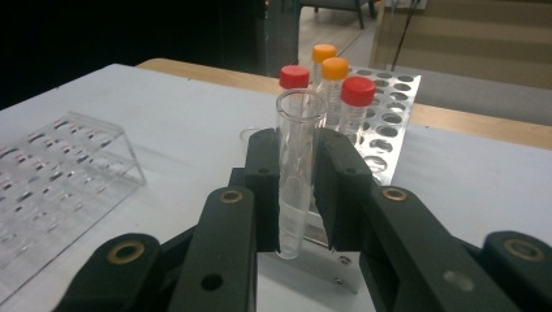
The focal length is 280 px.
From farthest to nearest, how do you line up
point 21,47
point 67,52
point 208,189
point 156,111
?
1. point 67,52
2. point 21,47
3. point 156,111
4. point 208,189

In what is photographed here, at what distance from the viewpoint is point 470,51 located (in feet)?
4.120

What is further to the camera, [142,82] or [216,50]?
[216,50]

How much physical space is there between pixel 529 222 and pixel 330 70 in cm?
23.0

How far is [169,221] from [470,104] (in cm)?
210.9

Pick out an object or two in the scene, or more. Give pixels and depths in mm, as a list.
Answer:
- uncapped tube (298,161): 89 mm

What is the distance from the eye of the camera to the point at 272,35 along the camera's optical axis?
1.656m

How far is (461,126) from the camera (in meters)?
0.410

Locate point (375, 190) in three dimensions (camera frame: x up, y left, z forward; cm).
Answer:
(-0.9, -2.6, 7.5)

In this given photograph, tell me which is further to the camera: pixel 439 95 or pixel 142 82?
pixel 439 95

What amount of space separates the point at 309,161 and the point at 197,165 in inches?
10.27

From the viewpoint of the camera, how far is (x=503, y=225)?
0.831ft

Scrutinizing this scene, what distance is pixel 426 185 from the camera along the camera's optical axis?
0.296 meters

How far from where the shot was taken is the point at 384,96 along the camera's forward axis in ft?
0.955

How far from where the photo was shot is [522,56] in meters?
1.180

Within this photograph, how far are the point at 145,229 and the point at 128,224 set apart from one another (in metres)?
0.019

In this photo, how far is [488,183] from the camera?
0.967ft

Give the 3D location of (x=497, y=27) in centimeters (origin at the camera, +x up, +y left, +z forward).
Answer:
(53.2, -92.2, 116.6)
